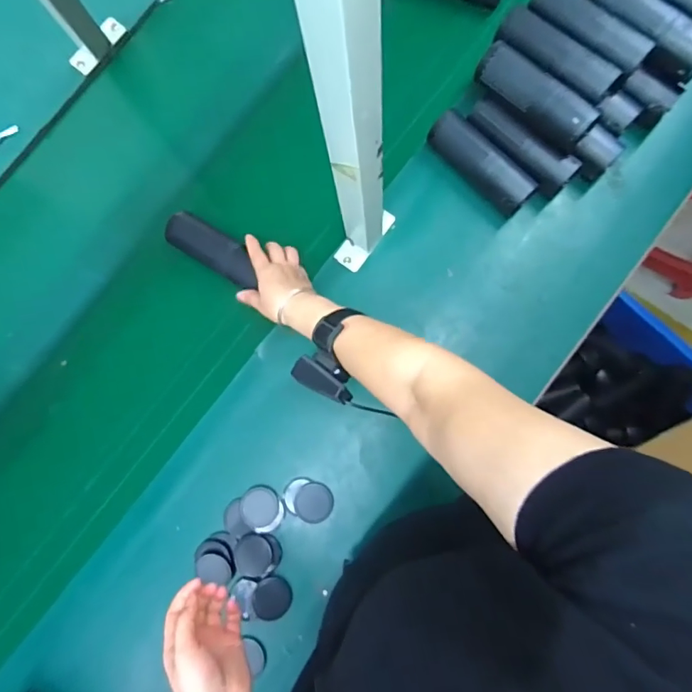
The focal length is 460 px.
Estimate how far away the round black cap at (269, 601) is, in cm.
59.9
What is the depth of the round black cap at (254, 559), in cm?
60.6
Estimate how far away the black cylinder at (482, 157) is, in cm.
62.6
